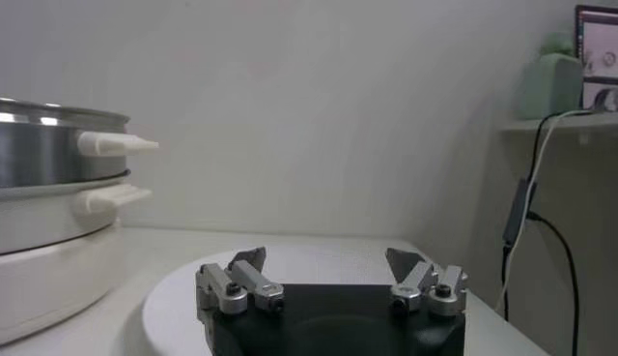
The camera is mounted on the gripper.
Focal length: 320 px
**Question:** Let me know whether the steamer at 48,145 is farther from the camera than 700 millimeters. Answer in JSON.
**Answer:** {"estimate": false}

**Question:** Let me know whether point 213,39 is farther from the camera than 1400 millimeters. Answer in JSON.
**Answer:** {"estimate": false}

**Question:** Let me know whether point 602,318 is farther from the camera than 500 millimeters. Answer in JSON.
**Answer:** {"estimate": true}

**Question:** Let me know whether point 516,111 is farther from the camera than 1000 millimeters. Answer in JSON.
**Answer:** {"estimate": false}

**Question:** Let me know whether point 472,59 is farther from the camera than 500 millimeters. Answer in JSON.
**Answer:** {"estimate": true}

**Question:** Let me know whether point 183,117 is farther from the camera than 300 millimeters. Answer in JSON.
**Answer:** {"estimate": true}

